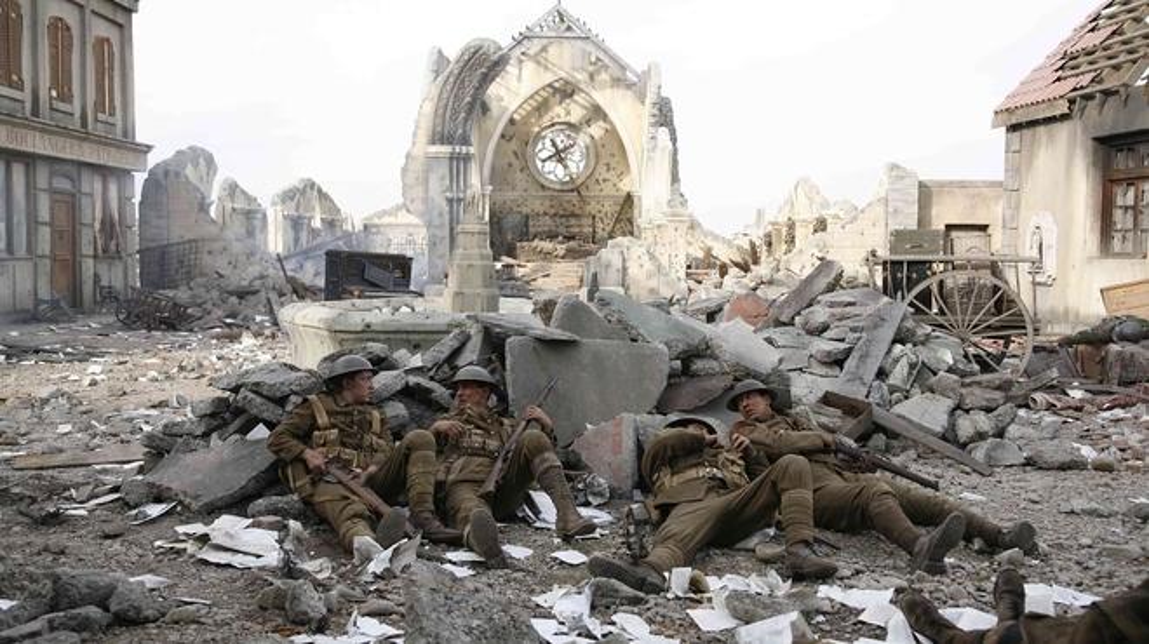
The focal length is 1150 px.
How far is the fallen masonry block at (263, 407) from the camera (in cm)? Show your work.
Opposite edges: (235, 393), (282, 420)
Actual size ≈ 35.6 cm
Size in the image = √((282 − 235)² + (420 − 393)²) = 54 px
Distance from the camera = focal length × actual size / size in the image = 1150 × 35.6 / 54 = 758.1 cm
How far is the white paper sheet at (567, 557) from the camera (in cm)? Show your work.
Opposite edges: (551, 553), (587, 561)
Actual size ≈ 19.6 cm
Size in the image = √((587 − 551)² + (561 − 553)²) = 37 px
Distance from the camera = focal length × actual size / size in the image = 1150 × 19.6 / 37 = 609.2 cm
